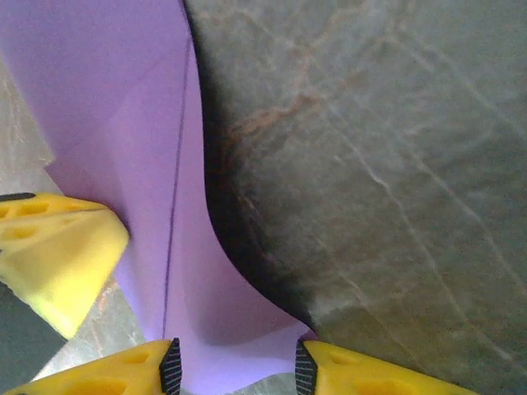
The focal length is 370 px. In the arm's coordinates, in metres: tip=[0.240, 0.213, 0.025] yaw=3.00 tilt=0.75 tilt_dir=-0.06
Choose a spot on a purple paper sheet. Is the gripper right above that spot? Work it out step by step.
Purple paper sheet: at (103, 72)
Where the gripper would land: (260, 340)
Offset right in the picture ≈ -0.061 m
Offset up in the picture ≈ 0.063 m
Picture right, in the arm's axes = (cos(yaw), sin(yaw)) = (cos(3.00), sin(3.00)) = (-0.990, 0.141)
Picture up, in the arm's axes = (-sin(yaw), cos(yaw)) = (-0.141, -0.990)
Move = offset right × picture right + offset up × picture up = -0.061 × (-0.990, 0.141) + 0.063 × (-0.141, -0.990) = (0.052, -0.071) m
New position = tip + move = (0.240, 0.213) + (0.052, -0.071) = (0.292, 0.142) m
Length of the move = √(0.052² + (-0.071)²) = 0.088 m
Lined up (within 0.02 m)? 0.088 ≥ 0.02, so no
